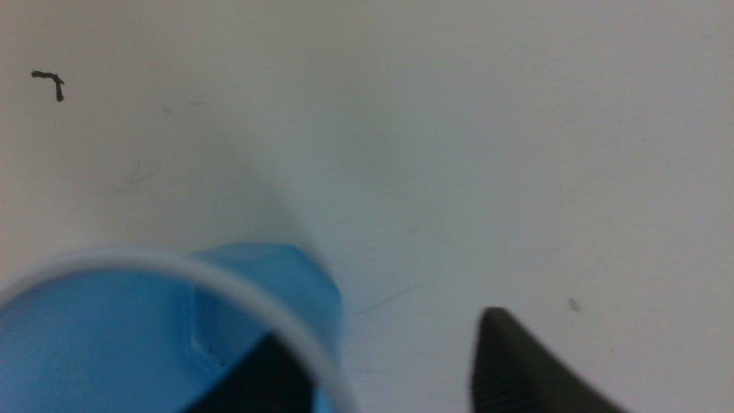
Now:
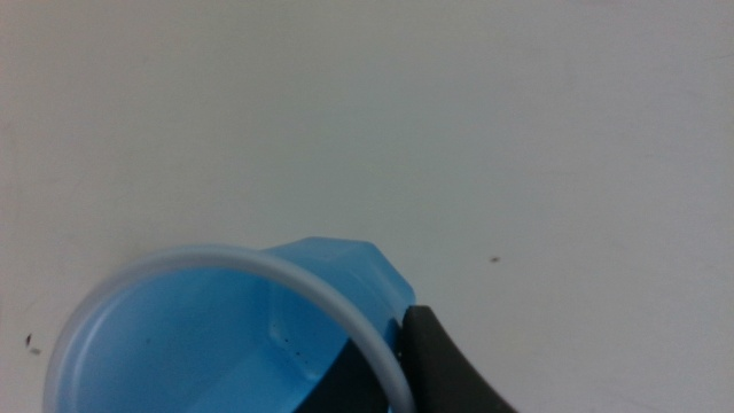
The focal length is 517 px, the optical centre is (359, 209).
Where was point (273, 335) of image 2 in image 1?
moved
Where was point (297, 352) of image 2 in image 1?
moved
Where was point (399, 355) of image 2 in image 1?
on the gripper
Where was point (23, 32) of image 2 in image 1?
out of view
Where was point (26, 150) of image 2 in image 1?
out of view
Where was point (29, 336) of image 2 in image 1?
out of view
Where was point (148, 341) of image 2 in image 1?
moved
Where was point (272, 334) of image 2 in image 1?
moved
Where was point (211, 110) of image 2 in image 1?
out of view
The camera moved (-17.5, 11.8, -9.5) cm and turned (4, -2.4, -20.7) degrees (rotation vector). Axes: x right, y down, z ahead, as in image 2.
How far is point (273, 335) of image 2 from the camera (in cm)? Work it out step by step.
In image 1: it moved, so can't triangulate
Depth ≈ 16.9 cm
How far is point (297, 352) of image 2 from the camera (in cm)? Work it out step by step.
In image 1: it moved, so can't triangulate
Depth ≈ 16.7 cm
